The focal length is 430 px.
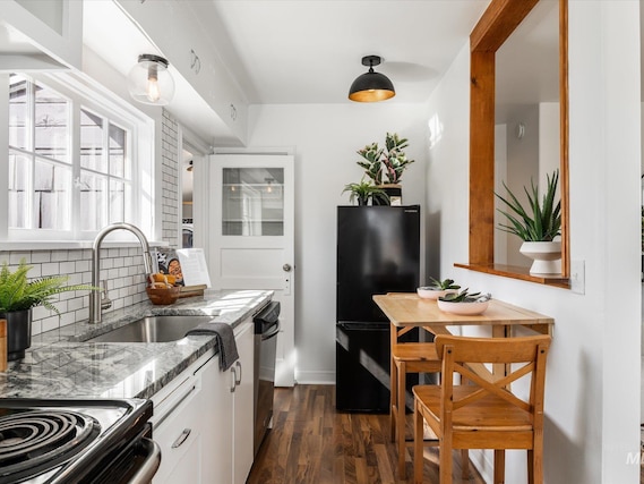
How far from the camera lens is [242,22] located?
2520mm

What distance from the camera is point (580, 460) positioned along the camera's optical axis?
1.52 m

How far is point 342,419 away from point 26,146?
8.32ft

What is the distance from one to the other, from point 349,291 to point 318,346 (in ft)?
2.95

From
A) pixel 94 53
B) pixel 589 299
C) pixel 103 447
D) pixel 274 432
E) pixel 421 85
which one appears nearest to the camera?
pixel 103 447

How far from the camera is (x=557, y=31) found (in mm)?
2574

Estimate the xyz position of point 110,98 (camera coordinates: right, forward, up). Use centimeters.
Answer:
(-107, 217, 72)

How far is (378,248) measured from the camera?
3319mm

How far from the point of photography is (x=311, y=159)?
4.02 meters

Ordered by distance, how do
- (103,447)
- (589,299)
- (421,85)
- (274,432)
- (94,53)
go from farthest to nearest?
1. (421,85)
2. (274,432)
3. (94,53)
4. (589,299)
5. (103,447)

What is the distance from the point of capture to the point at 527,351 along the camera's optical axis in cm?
154

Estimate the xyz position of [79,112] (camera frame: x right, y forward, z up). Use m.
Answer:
(-1.12, 1.99, 0.60)

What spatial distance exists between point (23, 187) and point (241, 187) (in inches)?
90.9

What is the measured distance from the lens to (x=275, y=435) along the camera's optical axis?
2827 millimetres

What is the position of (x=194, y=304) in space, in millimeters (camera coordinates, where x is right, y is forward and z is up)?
(-690, 2321, -336)

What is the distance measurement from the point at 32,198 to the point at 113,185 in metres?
0.66

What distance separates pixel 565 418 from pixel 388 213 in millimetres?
1955

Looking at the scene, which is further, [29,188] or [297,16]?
[297,16]

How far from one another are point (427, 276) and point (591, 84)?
2548 millimetres

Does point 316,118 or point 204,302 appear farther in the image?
point 316,118

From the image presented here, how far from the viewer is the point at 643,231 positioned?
11.3 feet

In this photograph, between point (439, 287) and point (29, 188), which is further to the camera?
point (439, 287)

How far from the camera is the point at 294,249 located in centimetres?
401
